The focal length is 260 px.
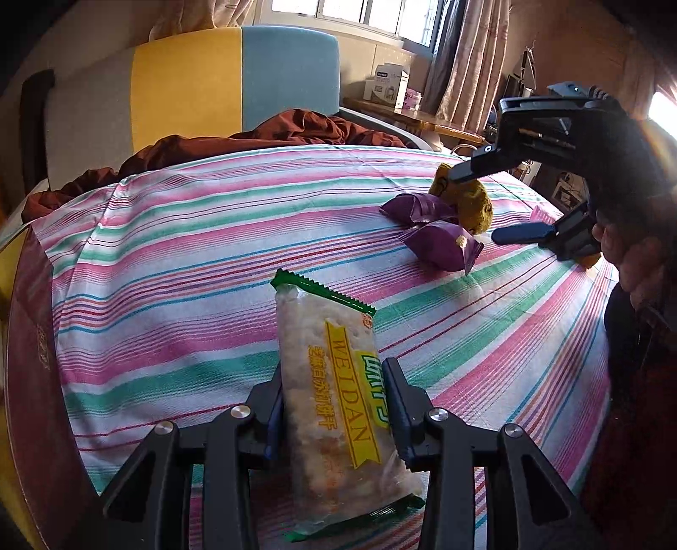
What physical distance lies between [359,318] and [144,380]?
11.5 cm

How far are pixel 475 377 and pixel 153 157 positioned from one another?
466 mm

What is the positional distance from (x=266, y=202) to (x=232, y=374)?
0.567ft

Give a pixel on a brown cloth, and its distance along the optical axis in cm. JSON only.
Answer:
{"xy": [254, 140], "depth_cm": 35.4}

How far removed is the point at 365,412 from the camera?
0.290 ft

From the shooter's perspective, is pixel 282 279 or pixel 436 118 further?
pixel 436 118

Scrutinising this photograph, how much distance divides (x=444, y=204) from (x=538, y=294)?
0.130 meters

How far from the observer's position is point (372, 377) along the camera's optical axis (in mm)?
101

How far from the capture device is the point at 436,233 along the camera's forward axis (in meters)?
0.174

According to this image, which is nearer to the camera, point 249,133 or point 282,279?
point 282,279

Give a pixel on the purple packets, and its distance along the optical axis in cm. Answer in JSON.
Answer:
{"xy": [444, 246], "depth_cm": 17.5}

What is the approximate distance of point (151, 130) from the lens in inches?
20.96

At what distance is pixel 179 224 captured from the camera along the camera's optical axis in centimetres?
18.9

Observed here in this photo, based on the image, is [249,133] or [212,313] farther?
[249,133]

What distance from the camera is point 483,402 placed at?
12.0cm

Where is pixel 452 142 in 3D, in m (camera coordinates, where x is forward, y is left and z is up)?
(0.988, -0.551, 0.729)

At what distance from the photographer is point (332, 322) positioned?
0.111 metres

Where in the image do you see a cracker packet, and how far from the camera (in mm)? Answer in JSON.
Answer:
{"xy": [334, 402], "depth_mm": 86}

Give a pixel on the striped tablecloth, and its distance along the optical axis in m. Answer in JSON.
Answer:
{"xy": [191, 254], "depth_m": 0.167}

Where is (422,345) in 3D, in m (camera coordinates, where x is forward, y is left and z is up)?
(0.144, -0.049, -0.029)

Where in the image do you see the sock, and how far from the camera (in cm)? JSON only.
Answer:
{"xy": [474, 203], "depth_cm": 21.4}

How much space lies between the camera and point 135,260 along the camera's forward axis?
6.10 inches
